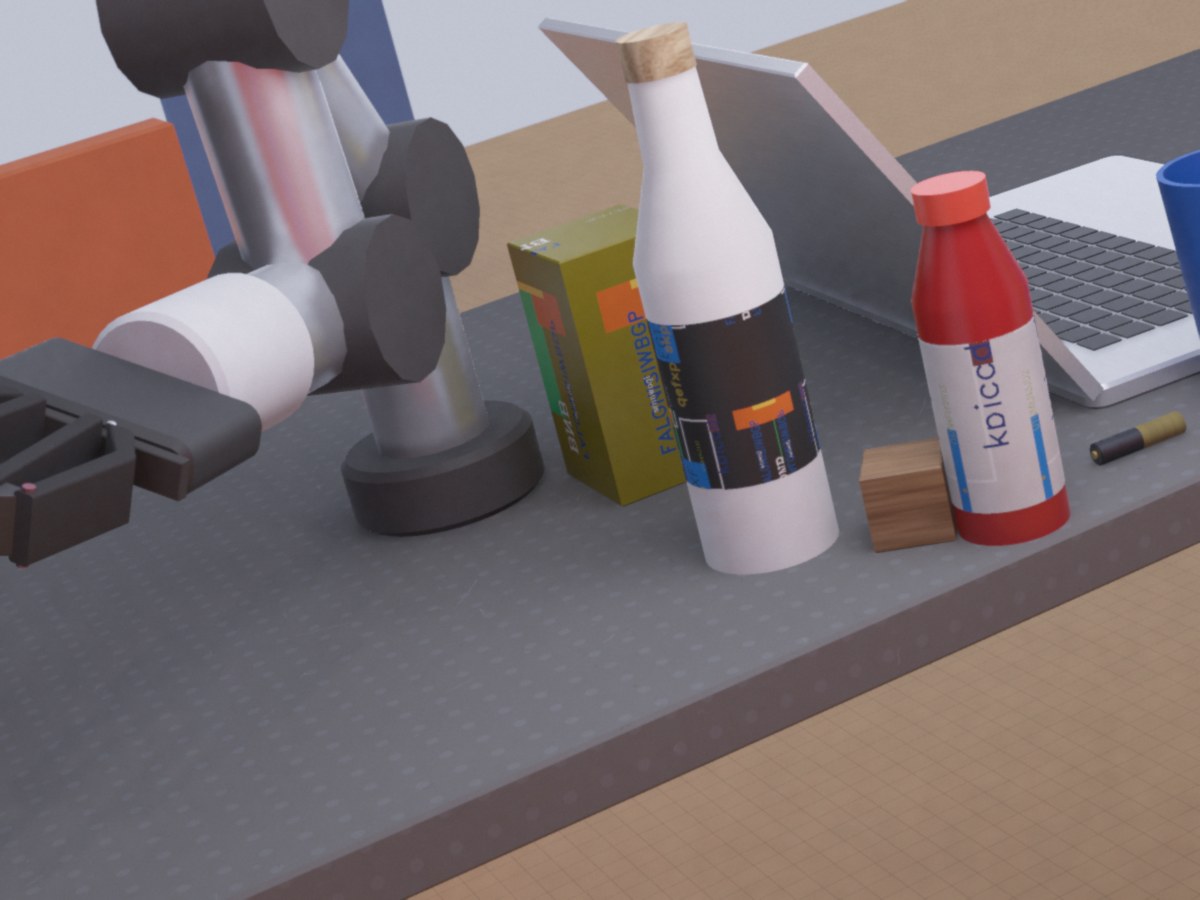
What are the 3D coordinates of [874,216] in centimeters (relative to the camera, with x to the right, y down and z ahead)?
(12.9, -11.0, 103.2)

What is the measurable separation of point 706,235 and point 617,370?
15.5 cm

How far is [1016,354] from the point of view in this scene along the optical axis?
881 mm

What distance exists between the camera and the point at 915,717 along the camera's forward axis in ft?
7.280

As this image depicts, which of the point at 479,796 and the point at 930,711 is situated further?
the point at 930,711

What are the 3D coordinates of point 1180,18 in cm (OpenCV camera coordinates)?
(133.6, -99.3, 505.1)

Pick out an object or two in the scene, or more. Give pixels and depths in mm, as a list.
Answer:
- bottle [721,327]: 904 mm

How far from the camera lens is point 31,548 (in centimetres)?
76.5

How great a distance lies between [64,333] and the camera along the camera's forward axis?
83.58 inches

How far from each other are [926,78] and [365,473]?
4.211 metres

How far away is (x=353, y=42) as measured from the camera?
4.436 meters

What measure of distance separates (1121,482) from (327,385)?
354 mm

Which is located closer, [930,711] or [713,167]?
[713,167]

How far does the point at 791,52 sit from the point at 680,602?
506.1 cm

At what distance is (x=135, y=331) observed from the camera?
34.67 inches

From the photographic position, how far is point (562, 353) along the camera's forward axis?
41.60 inches

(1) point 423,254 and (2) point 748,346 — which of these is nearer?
(2) point 748,346

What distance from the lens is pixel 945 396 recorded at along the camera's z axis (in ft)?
2.932
